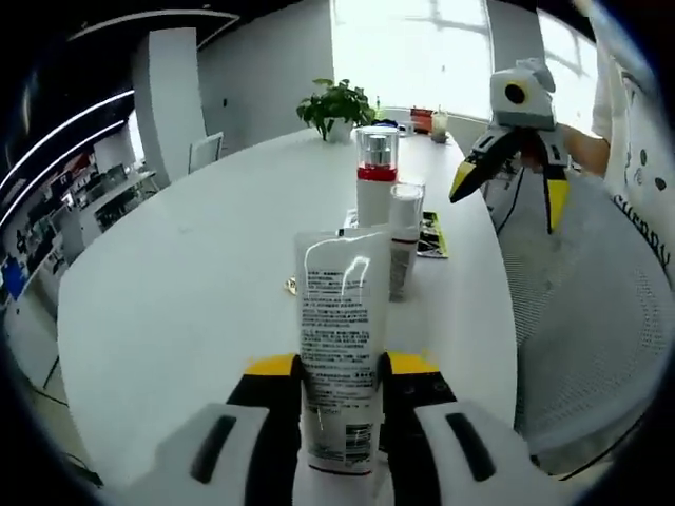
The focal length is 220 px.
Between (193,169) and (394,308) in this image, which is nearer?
(394,308)

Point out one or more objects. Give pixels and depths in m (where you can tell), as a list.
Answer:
- white tube [339, 348]: 0.104 m
- tall pump bottle [375, 177]: 0.195 m
- shorter clear-capped bottle [402, 240]

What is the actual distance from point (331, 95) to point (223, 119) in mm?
2767

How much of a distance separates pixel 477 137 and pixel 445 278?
7.917 ft

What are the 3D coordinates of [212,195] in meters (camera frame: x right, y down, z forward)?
(-0.373, -0.163, 0.548)

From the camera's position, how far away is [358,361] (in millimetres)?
101

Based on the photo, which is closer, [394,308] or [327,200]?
[394,308]

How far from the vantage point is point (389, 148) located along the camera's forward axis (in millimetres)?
188

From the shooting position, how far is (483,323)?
0.199 meters

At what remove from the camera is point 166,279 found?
0.276 m

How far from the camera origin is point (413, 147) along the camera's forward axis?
2.887 ft

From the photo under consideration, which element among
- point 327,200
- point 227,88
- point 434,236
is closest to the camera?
point 434,236

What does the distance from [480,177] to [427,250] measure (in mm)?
135

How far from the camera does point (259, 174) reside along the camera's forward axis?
653 millimetres

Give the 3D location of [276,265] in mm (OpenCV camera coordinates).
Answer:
(-90, 18, 296)

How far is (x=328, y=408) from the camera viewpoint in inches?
3.67

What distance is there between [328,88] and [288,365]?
1175mm

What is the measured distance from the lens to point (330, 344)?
10.6 cm
